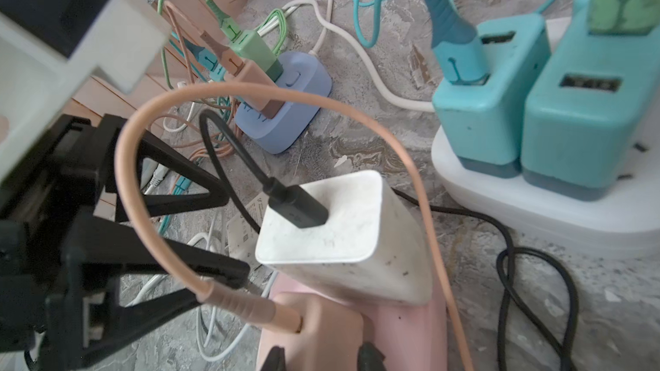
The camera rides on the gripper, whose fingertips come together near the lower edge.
The gap between the jaw tips and the tall white charger seen at (361,256) is about 37 millimetres.
